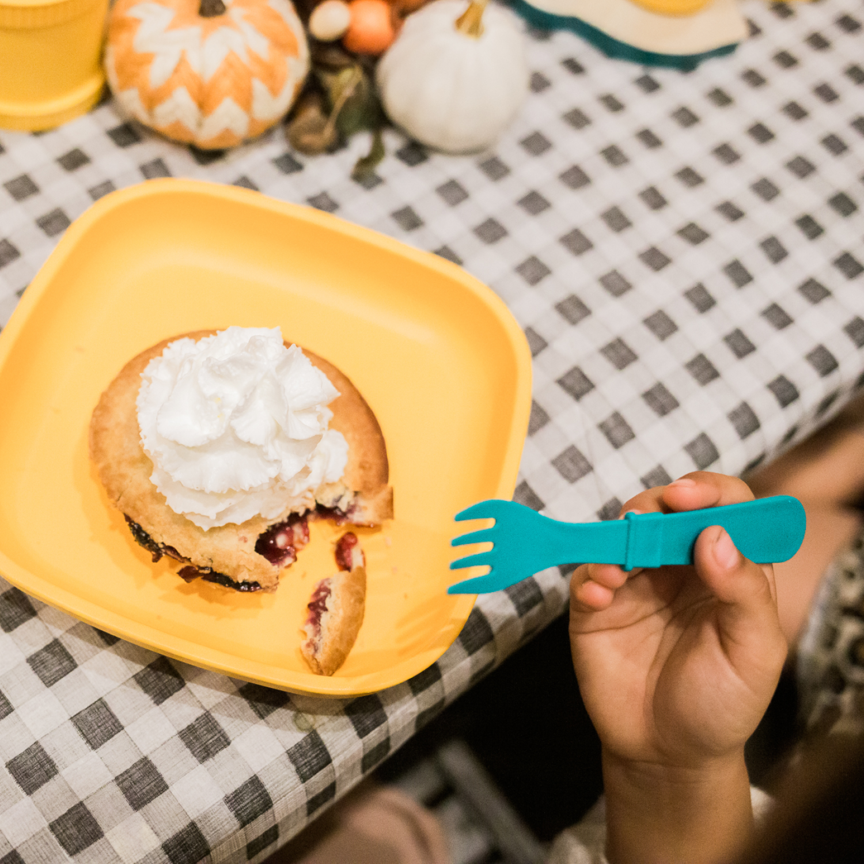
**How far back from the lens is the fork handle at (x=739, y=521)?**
0.383m

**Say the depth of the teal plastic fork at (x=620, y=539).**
0.382m

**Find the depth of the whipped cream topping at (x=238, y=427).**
0.405m

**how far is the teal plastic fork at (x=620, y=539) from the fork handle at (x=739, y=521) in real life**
0.044m

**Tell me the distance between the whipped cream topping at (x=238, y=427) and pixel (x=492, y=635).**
0.144m

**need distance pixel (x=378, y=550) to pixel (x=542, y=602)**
0.078m

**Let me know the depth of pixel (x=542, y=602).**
0.463m

